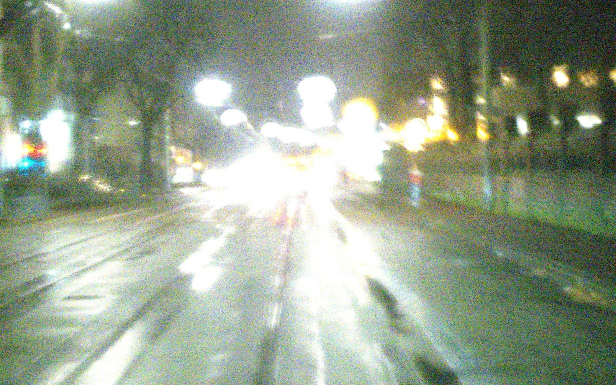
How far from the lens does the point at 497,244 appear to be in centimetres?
2139

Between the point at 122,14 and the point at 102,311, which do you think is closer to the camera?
the point at 102,311

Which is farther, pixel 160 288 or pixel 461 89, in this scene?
pixel 461 89

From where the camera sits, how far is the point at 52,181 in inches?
1572

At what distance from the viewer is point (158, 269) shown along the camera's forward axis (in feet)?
53.4

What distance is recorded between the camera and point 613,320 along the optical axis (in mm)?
11359

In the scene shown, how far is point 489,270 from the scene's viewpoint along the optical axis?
1652 cm

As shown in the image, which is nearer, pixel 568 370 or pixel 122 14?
pixel 568 370

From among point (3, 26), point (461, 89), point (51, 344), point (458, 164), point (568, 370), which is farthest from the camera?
point (461, 89)

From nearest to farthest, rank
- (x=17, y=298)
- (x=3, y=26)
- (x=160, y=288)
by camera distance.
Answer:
(x=17, y=298) → (x=160, y=288) → (x=3, y=26)

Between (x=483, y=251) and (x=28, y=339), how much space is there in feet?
40.3

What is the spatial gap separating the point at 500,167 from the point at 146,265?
20435mm

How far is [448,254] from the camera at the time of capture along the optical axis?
63.3 feet

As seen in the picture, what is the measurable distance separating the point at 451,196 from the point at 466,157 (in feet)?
12.0

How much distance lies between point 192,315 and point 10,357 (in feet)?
9.52

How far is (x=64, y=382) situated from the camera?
25.8 feet

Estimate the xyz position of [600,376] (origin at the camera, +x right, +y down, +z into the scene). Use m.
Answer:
(2.22, 1.41, 8.30)

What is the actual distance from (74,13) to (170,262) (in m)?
25.2

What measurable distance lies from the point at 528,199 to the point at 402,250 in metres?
12.5

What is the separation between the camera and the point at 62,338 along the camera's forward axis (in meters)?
9.63

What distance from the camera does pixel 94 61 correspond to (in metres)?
48.4

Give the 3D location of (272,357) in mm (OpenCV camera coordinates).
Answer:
(-268, 1357, 8915)

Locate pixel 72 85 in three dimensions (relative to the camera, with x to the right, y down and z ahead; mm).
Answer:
(-10126, -4438, 47734)
